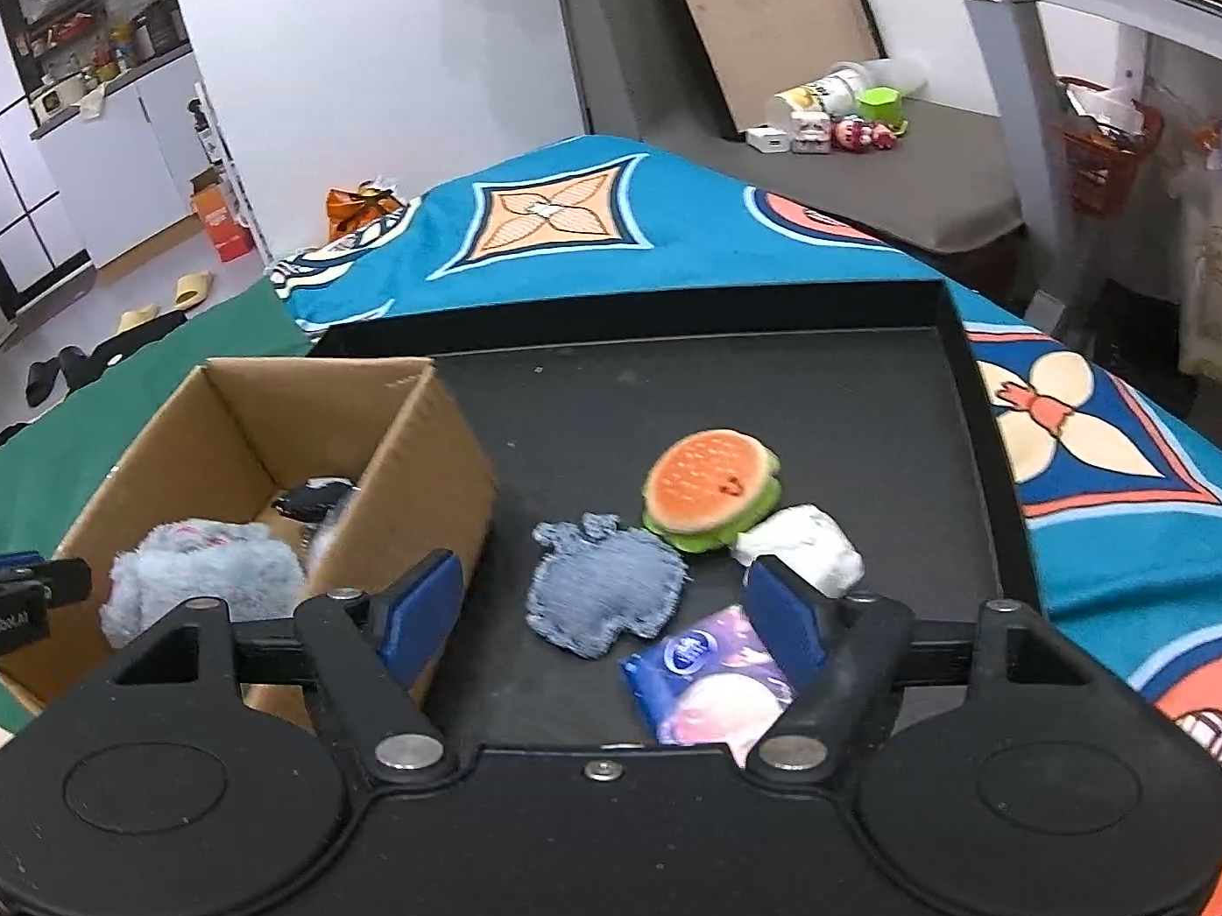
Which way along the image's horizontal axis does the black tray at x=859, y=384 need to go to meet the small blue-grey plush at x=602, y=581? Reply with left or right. Left.
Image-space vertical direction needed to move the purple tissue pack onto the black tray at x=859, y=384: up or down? Up.
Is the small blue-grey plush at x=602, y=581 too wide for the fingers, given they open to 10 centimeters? No.
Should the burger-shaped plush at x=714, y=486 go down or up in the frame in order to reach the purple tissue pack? Down.
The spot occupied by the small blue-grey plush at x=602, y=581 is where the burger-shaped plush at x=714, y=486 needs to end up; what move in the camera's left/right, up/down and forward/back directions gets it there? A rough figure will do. 5 centimeters left, 4 centimeters down, 1 centimeter back.
